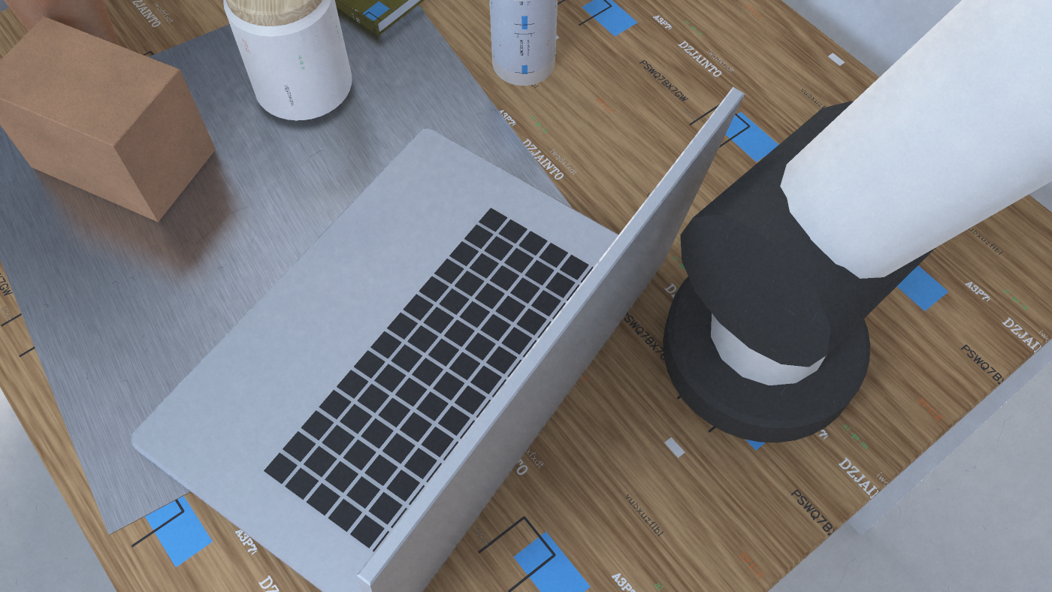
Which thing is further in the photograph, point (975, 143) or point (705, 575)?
point (705, 575)

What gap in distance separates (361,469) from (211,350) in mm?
148

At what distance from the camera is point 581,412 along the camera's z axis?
2.283 ft

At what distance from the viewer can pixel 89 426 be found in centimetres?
69.0

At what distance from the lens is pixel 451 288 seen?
73.0 centimetres

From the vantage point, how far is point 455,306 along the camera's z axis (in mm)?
722

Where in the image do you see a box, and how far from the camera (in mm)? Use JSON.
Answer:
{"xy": [102, 117], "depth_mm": 702}

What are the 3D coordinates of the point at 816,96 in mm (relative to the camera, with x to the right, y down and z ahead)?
(251, -172, 840)

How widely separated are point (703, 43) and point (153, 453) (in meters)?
0.569

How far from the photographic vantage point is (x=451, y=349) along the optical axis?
70.5 centimetres

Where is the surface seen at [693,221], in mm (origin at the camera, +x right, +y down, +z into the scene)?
(96, -43, 558)

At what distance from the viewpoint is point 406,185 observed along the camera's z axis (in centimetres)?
77.8

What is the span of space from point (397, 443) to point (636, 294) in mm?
200

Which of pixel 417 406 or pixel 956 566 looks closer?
pixel 417 406

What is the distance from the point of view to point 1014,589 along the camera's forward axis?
144.1 cm

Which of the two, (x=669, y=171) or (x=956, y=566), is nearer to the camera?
(x=669, y=171)

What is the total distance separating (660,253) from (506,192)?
6.01 inches

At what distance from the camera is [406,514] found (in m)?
0.437
